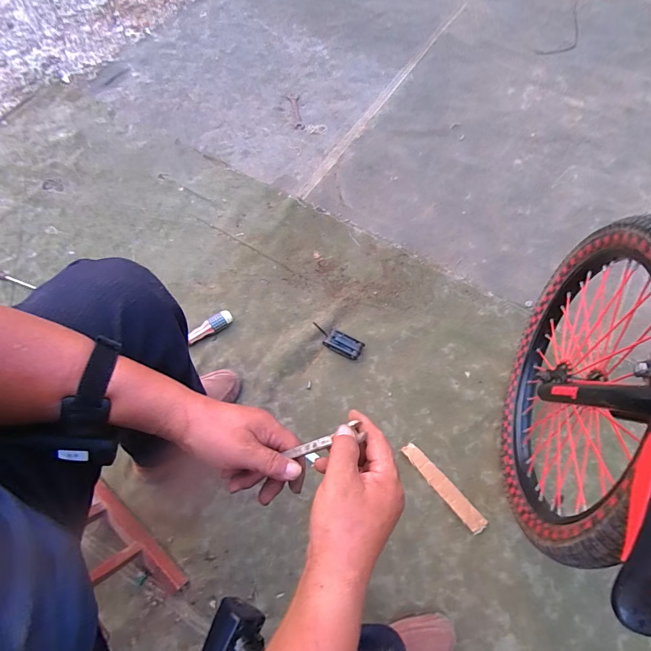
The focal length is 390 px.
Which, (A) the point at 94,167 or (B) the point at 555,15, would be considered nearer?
(A) the point at 94,167

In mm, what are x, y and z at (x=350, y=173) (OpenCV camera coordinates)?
(73, -425, 1096)

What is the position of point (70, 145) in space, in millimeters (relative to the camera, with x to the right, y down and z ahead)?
(-720, -509, 1137)

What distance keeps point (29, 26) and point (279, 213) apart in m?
1.24

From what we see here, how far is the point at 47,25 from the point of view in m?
1.43

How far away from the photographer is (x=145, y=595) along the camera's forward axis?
68.4 centimetres

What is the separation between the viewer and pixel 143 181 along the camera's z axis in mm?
1081

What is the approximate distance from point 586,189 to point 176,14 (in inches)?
58.52

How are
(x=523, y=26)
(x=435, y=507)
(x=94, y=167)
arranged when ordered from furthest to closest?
(x=523, y=26) → (x=94, y=167) → (x=435, y=507)

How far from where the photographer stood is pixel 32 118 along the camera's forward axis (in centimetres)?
120.3

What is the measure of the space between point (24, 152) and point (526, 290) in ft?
4.64

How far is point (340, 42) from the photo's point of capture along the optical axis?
51.12 inches

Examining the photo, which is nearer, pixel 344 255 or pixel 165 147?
pixel 344 255

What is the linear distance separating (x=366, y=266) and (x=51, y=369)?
2.454 ft

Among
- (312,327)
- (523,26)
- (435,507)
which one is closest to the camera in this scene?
(435,507)

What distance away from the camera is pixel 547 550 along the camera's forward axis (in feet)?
1.64

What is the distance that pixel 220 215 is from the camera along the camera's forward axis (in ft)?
3.41

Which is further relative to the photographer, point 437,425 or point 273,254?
point 273,254

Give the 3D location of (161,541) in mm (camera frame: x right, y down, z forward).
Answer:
(-297, 393, 694)

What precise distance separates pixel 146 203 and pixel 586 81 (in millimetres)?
1394

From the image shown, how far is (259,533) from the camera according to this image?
71.7cm

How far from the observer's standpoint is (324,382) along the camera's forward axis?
85.1cm

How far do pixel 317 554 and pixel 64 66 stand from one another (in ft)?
5.54
